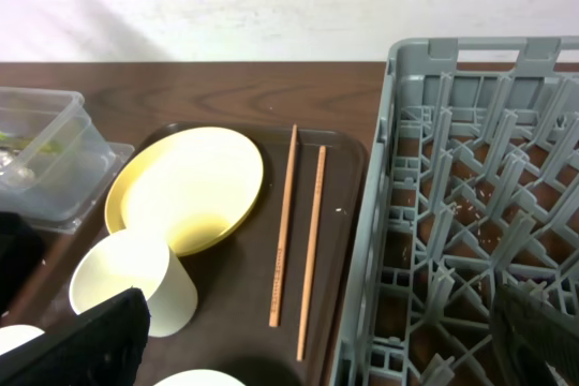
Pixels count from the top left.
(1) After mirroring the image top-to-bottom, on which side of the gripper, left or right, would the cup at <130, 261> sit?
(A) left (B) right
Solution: A
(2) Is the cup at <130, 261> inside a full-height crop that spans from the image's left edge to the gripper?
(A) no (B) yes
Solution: B
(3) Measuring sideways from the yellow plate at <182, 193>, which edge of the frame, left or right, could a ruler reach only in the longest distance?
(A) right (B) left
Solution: A
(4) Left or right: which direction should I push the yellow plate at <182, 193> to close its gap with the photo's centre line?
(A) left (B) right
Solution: B
